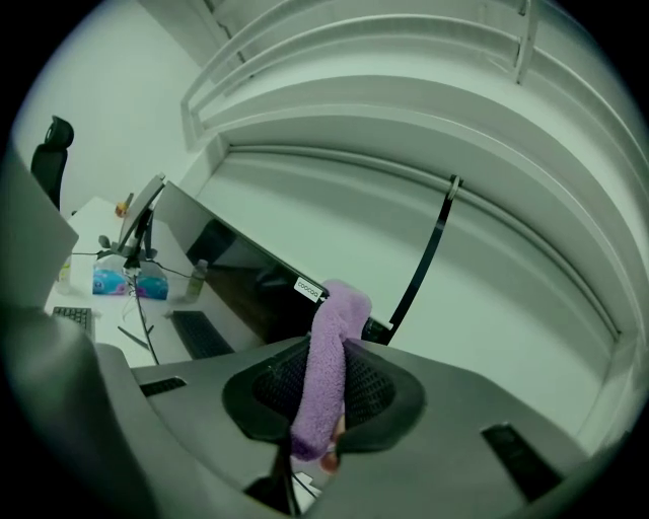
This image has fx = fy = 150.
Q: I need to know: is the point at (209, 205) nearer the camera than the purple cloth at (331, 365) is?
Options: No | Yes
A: No
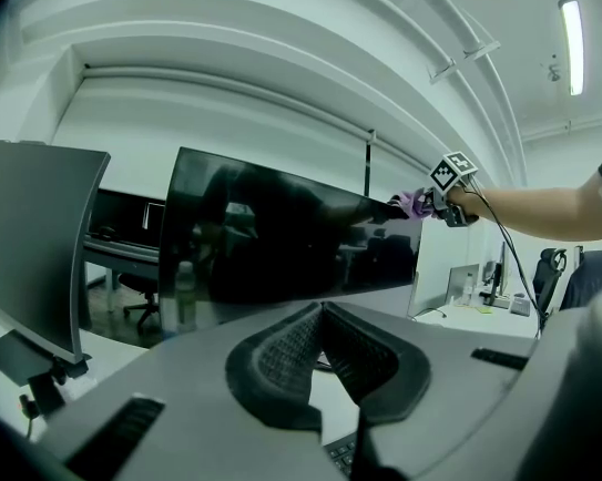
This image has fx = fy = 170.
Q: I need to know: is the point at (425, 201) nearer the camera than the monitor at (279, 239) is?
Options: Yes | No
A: No
